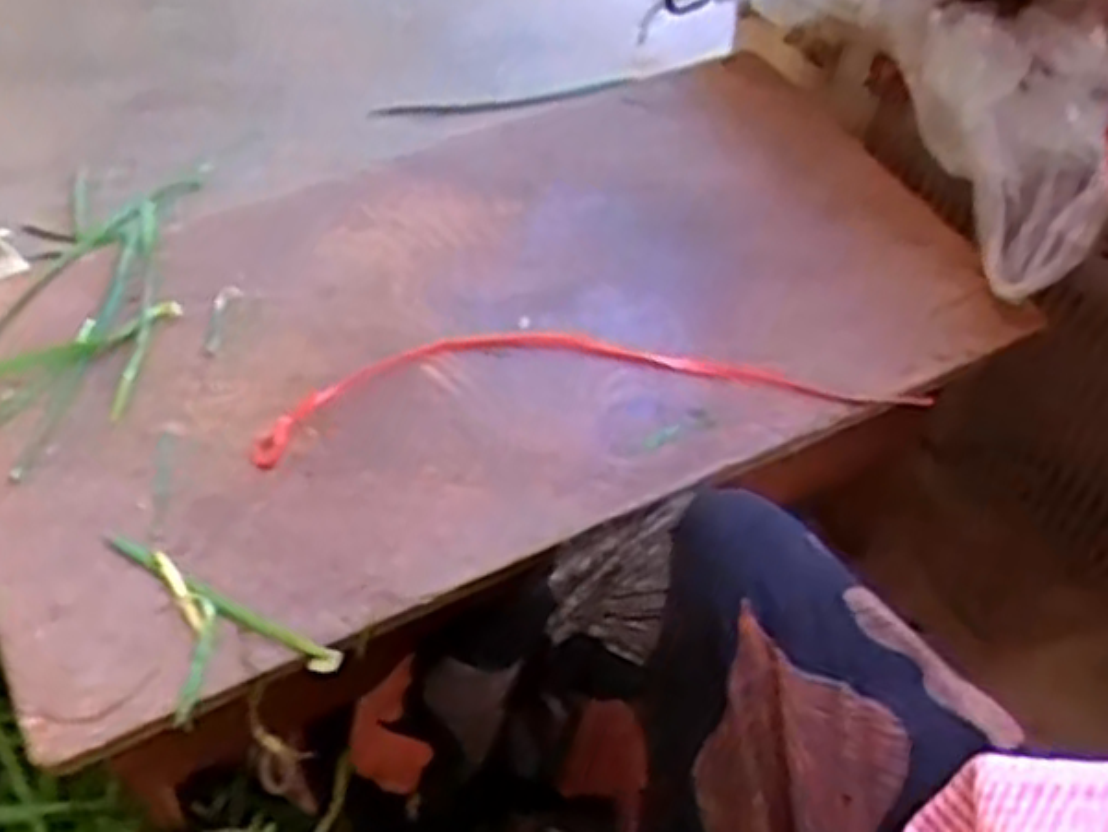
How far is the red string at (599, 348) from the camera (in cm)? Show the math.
Opposite edges: (251, 455), (929, 395)
Actual size ≈ 37.2 cm
Apparent size = √((929 - 251)² + (455 - 395)²) = 681 px
Focal length ≈ 1180 px
Distance = focal length · actual size / apparent size = 1180 · 37.2 / 681 = 64.5 cm
